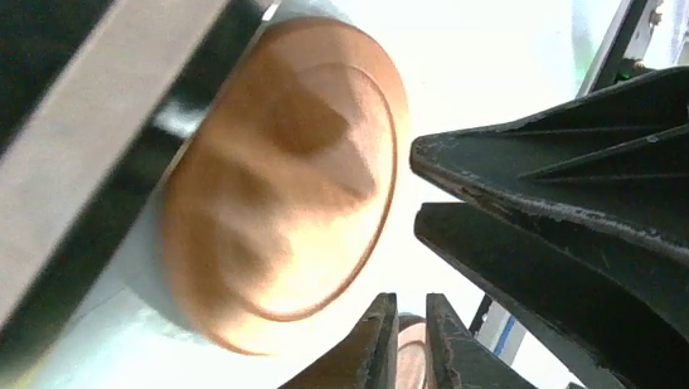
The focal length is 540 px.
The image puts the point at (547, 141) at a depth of 14.2 centimeters.
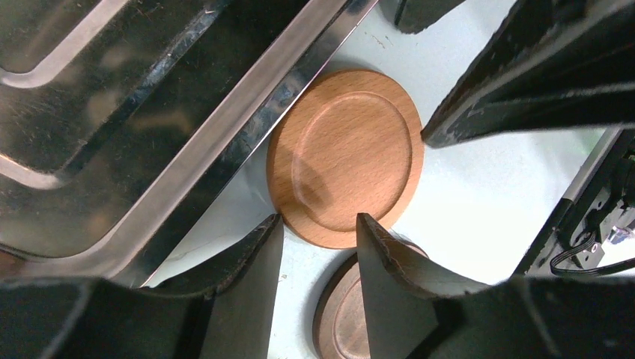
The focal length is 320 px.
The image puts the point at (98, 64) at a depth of 10.7 centimeters.
